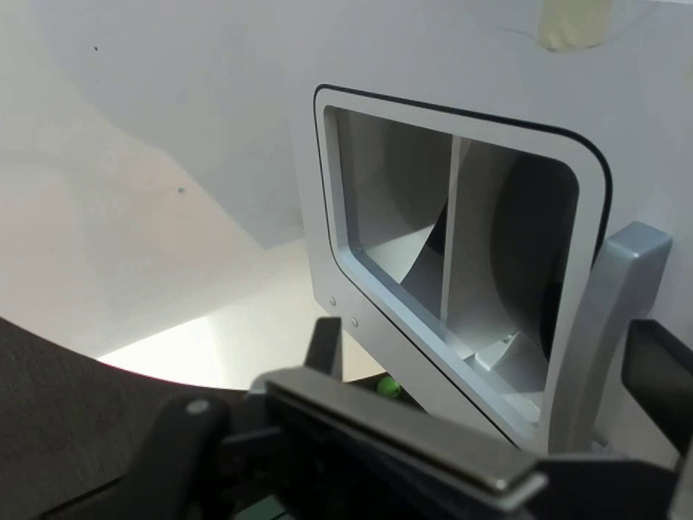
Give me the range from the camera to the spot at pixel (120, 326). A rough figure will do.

0.45 meters

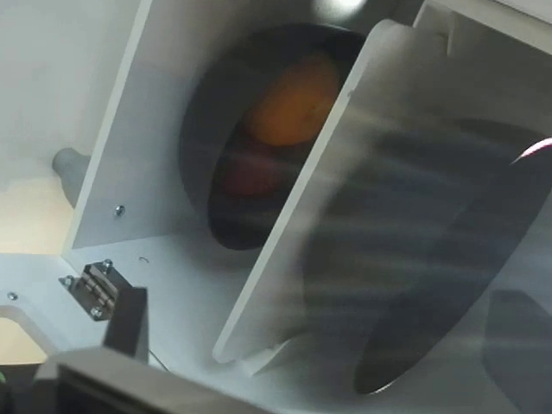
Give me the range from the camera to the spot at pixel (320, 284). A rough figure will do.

0.35 meters

